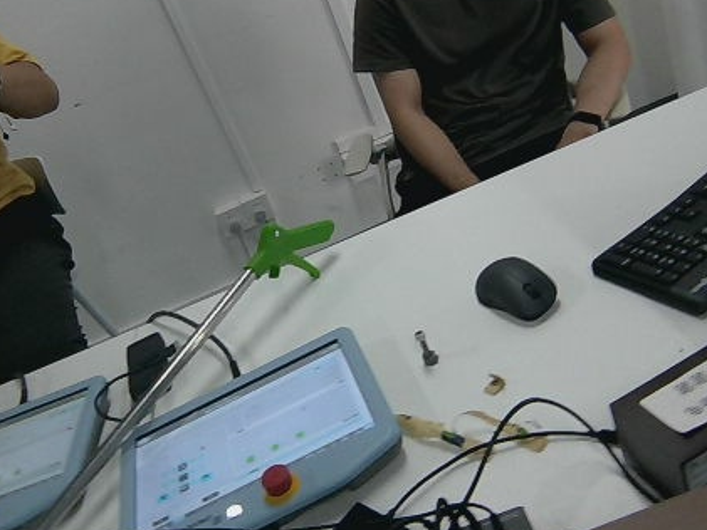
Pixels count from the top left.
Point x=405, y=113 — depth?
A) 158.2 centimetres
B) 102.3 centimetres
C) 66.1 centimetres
A)

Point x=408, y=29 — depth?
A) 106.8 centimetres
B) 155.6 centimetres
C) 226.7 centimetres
B)

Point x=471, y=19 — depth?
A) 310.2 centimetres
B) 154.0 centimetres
B)

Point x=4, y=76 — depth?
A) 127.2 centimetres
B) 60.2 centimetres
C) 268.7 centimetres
A)

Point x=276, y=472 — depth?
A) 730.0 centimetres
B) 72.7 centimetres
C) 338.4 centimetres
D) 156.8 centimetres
B)

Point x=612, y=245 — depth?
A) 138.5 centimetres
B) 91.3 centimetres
B)

